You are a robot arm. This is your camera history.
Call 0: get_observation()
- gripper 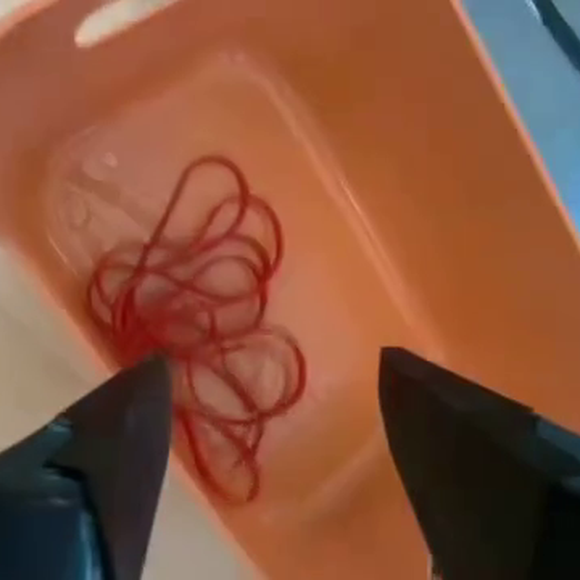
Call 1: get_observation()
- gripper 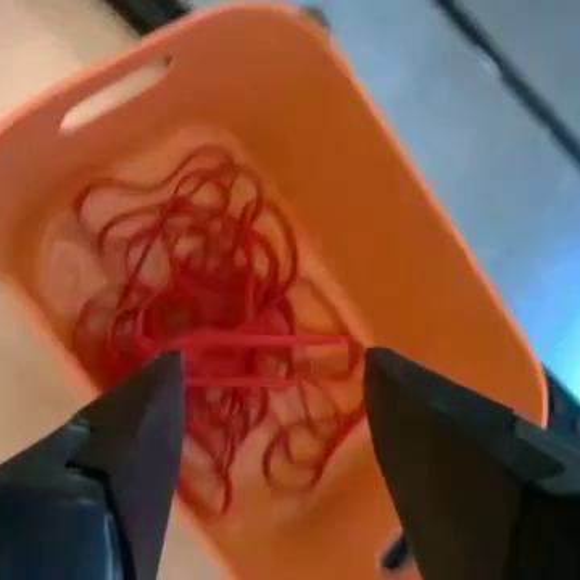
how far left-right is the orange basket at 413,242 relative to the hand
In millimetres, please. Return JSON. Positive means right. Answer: {"right_mm": 70}
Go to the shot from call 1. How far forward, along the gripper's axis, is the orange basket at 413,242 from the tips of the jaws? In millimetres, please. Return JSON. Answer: {"estimate_mm": 116}
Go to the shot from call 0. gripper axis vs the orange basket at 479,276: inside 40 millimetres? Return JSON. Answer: {"estimate": false}
